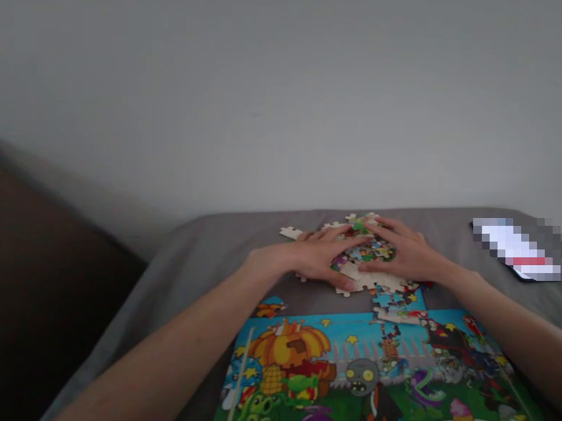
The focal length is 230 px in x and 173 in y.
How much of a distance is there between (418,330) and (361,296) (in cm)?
8.4

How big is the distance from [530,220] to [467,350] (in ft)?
1.21

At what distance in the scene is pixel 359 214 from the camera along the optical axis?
0.42 m

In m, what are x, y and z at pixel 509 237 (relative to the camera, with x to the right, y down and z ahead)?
(0.401, 0.061, 0.318)

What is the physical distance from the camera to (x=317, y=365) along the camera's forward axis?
0.23 meters

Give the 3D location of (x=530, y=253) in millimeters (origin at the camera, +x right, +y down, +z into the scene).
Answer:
(399, 92, 279)

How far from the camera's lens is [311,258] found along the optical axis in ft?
0.90

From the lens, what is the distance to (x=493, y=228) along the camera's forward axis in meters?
0.33

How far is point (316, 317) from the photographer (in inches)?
10.78

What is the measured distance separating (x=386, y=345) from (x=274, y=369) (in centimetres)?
12.2

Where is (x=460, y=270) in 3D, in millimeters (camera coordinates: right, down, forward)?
(230, 105, 247)

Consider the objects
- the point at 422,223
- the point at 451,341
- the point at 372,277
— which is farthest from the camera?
the point at 422,223

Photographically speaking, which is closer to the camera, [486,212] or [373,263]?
[373,263]

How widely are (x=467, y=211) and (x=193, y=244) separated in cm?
53.1

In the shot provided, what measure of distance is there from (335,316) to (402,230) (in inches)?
7.31

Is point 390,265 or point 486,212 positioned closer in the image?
point 390,265

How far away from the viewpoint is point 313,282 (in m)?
0.32

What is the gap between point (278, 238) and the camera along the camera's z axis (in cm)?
40.2

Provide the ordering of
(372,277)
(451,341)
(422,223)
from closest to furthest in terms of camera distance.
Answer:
(451,341) < (372,277) < (422,223)

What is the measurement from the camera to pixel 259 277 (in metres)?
0.25

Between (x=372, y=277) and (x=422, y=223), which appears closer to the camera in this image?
(x=372, y=277)

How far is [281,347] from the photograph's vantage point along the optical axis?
0.25m

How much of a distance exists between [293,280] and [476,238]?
0.34 meters
